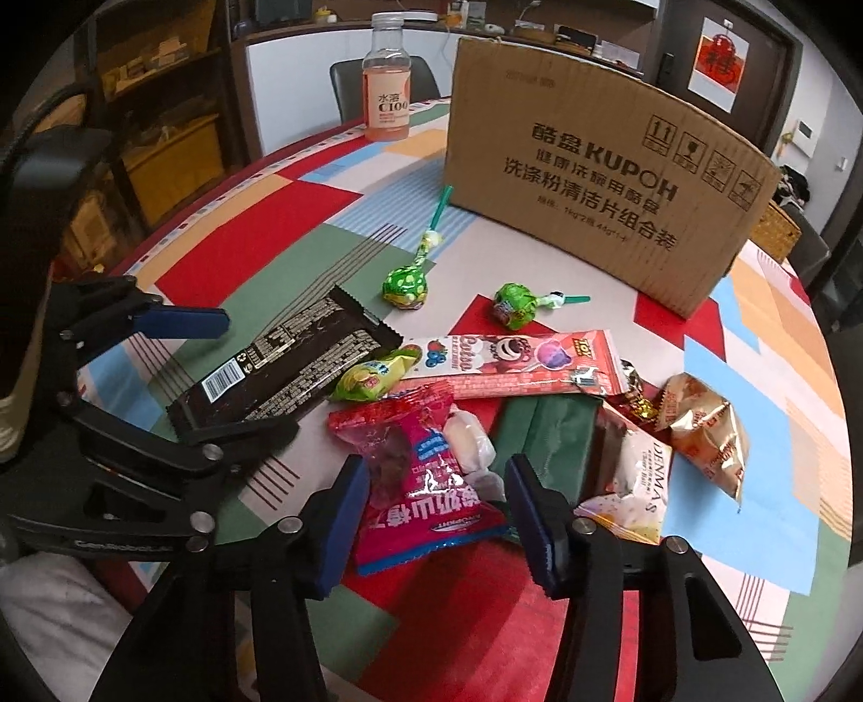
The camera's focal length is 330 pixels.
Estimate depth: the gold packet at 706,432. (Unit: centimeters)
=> 12.4 centimeters.
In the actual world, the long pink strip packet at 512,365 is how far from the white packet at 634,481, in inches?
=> 3.0 inches.
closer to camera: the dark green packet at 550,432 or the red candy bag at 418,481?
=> The red candy bag.
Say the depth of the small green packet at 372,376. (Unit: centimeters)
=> 14.6 centimeters.
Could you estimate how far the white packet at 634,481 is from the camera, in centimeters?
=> 11.3 centimeters.
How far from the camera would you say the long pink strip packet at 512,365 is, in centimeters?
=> 15.3 centimeters.
